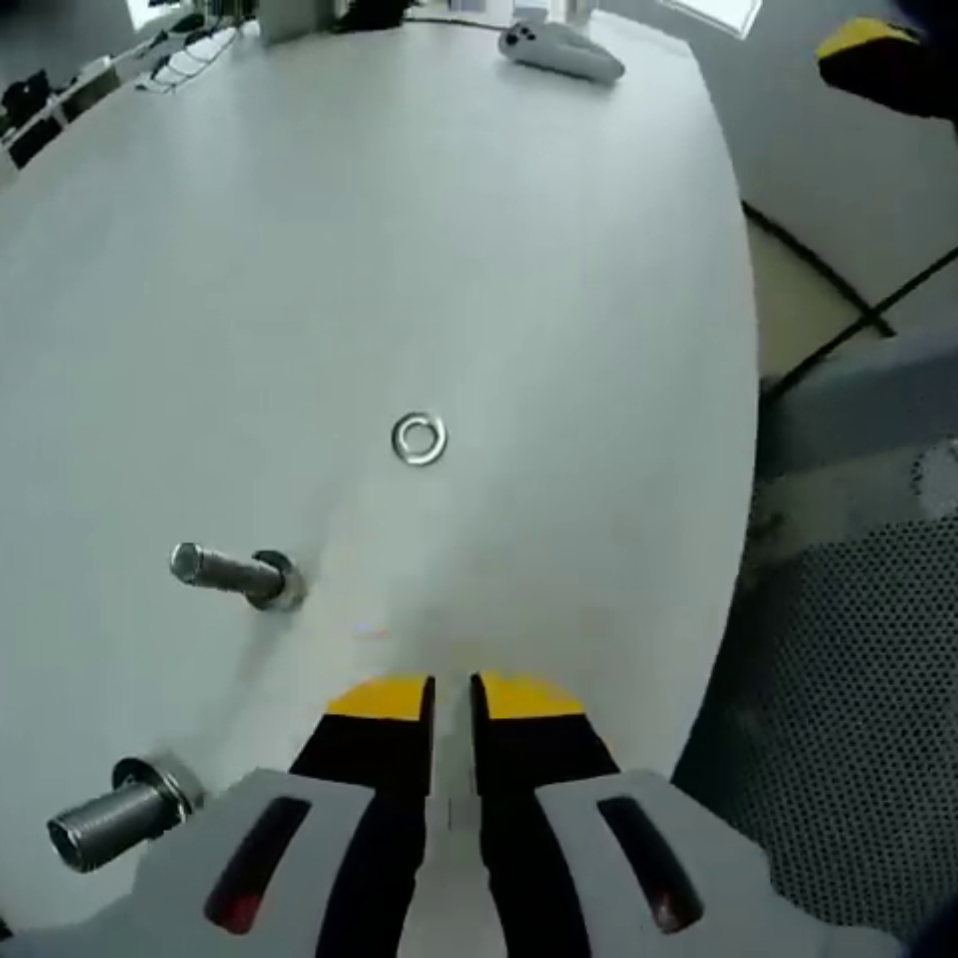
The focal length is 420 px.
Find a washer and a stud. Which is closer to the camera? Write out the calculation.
Washer: pixel (418, 440), depth ≈ 15.2 cm
Stud: pixel (236, 573), depth ≈ 9.6 cm
Compare the depths: 9.6 < 15.2
Answer: stud
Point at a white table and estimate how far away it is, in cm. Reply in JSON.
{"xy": [180, 300], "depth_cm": 17.0}
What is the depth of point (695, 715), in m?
0.124
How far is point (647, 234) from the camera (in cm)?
19.1
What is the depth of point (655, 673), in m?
0.130
